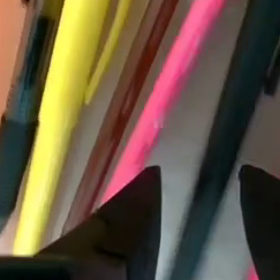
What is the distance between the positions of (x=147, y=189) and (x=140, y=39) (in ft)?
0.135

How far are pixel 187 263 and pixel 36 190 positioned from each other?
5.3cm

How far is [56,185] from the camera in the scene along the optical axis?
0.123m

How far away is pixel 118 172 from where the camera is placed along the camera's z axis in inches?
4.45

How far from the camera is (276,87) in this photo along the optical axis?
95mm

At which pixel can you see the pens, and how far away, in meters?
(174, 80), 0.097 meters

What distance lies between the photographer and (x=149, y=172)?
0.324 ft

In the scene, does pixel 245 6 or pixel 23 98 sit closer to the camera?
pixel 245 6

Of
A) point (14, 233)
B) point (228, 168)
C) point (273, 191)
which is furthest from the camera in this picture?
point (14, 233)

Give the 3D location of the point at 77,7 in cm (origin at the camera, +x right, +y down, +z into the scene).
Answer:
(-1.6, -3.4, 9.5)

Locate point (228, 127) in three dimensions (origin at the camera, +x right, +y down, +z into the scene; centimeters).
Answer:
(2.4, -0.3, 9.8)

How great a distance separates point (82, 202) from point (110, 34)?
0.056 meters

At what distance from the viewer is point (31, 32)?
0.103m

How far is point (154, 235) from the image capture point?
0.086m

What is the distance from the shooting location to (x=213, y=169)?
0.343 ft

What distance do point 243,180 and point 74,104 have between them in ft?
0.171

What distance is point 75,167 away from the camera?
126 mm
